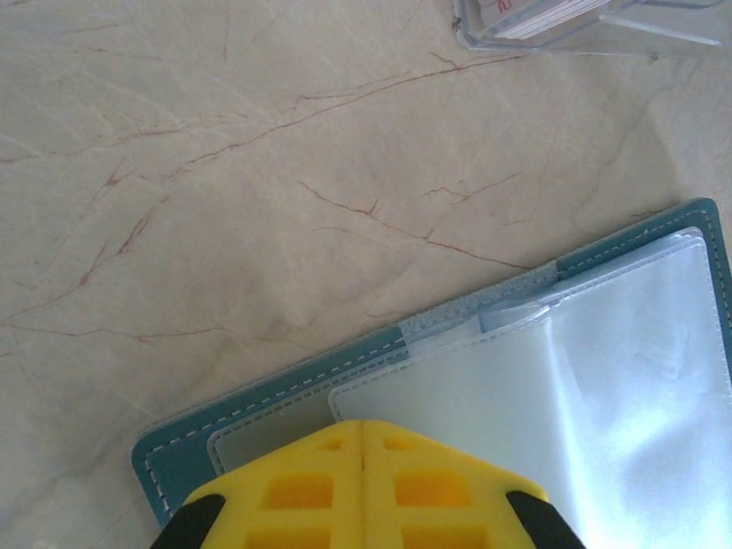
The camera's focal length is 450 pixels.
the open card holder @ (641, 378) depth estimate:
4 in
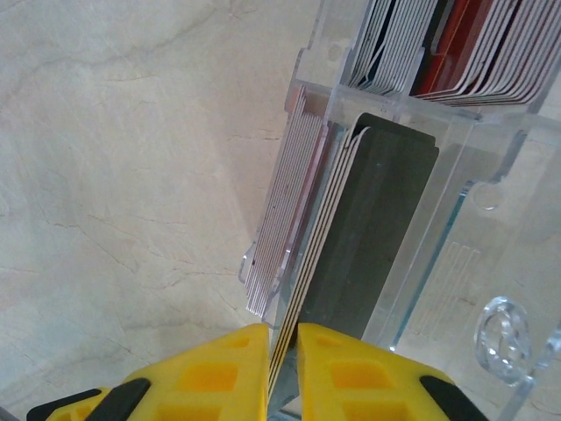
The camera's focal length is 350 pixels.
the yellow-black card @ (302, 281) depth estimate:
3 in
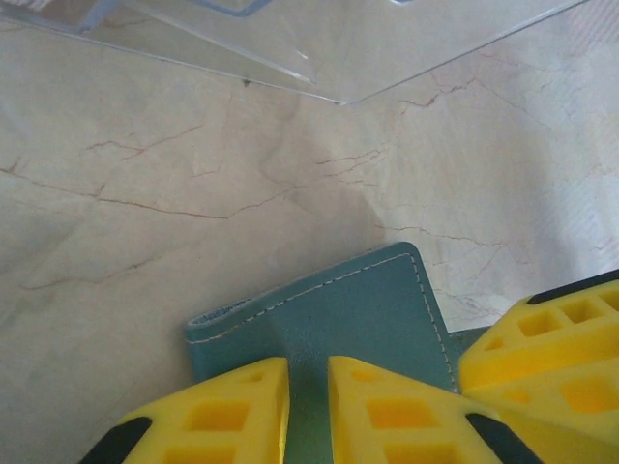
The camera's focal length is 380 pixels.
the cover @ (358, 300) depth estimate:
4 in
